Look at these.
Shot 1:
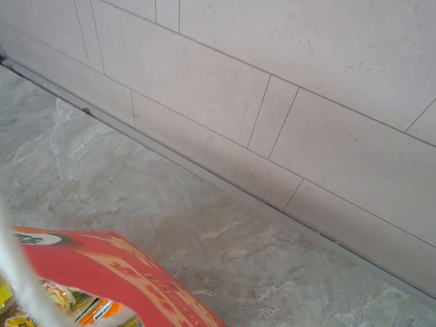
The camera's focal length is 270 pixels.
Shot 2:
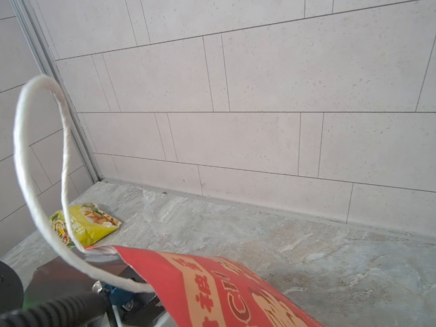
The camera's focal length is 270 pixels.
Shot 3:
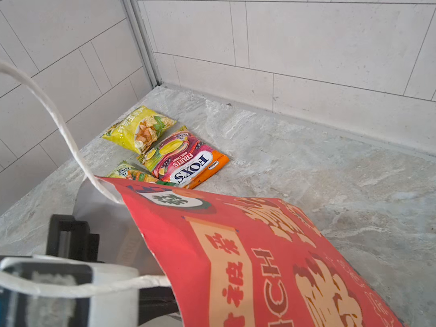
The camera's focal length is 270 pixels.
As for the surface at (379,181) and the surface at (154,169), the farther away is the surface at (154,169).
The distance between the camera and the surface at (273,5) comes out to 53.8 cm.
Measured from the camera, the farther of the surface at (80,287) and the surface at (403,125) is the surface at (403,125).
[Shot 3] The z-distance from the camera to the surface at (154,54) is 83.4 cm.
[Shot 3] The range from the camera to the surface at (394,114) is 51.1 cm.
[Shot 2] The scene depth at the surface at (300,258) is 47.5 cm.
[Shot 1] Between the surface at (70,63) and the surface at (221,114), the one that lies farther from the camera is the surface at (70,63).
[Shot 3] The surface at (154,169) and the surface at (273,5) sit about 35.8 cm from each other.
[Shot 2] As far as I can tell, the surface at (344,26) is 43.0 cm from the camera.
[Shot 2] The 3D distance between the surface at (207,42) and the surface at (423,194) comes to 44.4 cm.
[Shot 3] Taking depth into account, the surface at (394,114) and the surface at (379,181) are 12.1 cm apart.
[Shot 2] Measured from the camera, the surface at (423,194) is 47.9 cm away.
